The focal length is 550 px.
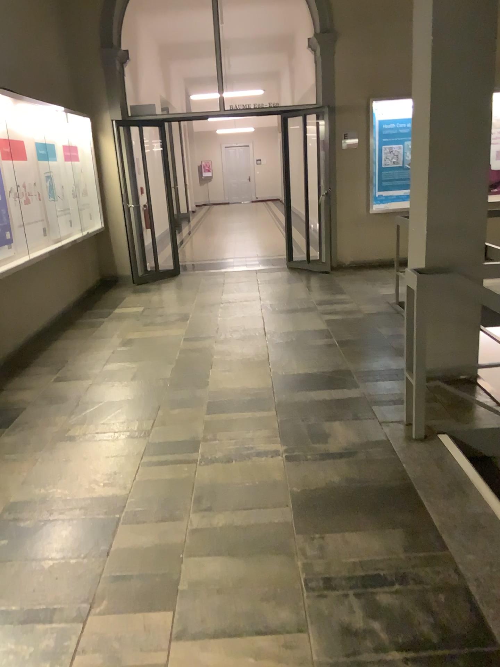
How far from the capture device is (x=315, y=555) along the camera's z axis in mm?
2145

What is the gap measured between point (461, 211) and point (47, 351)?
346 cm

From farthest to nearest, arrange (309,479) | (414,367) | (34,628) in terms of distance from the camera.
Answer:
(414,367) > (309,479) > (34,628)

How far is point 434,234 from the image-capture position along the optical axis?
3.52 meters

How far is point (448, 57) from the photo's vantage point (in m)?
3.21

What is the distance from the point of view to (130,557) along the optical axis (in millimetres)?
2197

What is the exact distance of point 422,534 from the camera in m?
2.23

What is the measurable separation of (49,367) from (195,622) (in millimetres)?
2960

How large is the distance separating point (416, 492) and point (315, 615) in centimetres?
85

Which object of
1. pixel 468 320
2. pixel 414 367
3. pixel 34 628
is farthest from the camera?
pixel 468 320

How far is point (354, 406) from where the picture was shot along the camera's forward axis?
135 inches

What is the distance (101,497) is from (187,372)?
159 centimetres

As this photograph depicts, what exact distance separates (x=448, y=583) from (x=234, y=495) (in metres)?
0.99

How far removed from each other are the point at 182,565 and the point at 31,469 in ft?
3.89

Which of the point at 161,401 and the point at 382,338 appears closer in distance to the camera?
the point at 161,401

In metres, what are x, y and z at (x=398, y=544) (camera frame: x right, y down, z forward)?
(0.59, 0.86, 2.18)

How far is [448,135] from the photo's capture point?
3.34 m

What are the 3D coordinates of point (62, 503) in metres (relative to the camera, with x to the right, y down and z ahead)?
(-0.87, 0.82, 2.58)

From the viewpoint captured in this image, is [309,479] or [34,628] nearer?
[34,628]

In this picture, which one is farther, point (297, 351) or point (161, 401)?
point (297, 351)

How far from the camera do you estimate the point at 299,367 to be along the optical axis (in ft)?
13.4

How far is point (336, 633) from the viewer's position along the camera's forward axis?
179 cm

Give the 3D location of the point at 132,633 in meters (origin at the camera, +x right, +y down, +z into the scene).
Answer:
(-0.38, 1.01, 1.83)
